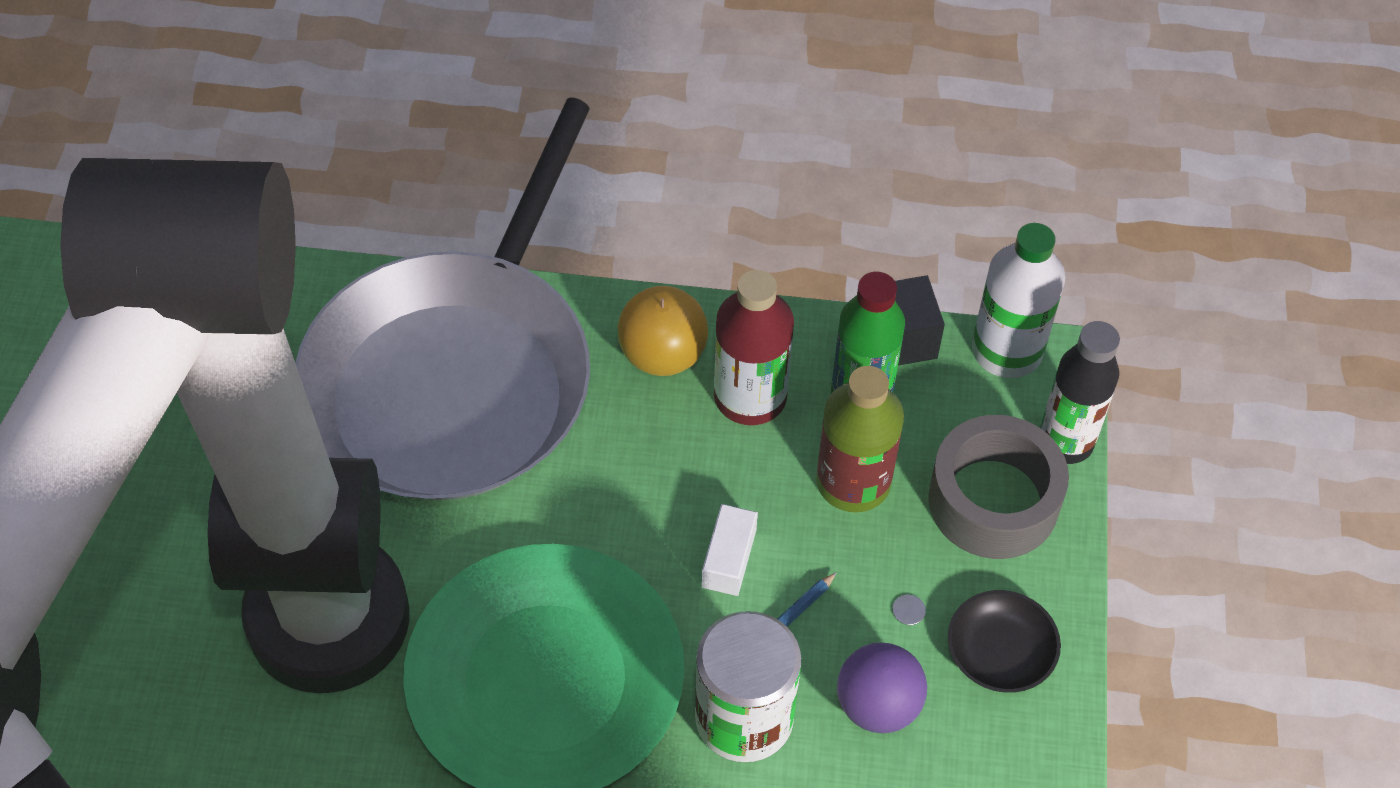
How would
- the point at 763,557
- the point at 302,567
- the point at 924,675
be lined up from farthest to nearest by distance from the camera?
1. the point at 763,557
2. the point at 924,675
3. the point at 302,567

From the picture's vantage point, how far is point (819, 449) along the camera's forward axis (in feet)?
5.065

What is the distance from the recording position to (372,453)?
1576 millimetres

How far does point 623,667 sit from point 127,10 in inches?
70.80

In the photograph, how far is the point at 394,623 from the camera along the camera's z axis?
1460 millimetres

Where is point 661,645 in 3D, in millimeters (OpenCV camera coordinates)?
(-29, 191, 1473)

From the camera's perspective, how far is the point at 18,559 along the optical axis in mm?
1046

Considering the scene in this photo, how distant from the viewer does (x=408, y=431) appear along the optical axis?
1587 millimetres

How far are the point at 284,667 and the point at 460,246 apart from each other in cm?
128.4

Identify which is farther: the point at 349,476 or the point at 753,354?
the point at 753,354

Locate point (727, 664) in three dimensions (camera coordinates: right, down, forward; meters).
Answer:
(0.019, 0.190, 1.363)

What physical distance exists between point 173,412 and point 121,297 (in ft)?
1.971

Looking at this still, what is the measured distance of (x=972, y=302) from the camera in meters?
2.617

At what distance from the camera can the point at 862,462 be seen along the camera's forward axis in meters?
1.490

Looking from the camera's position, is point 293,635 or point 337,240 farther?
point 337,240

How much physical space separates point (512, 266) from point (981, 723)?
540mm

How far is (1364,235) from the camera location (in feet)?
8.816
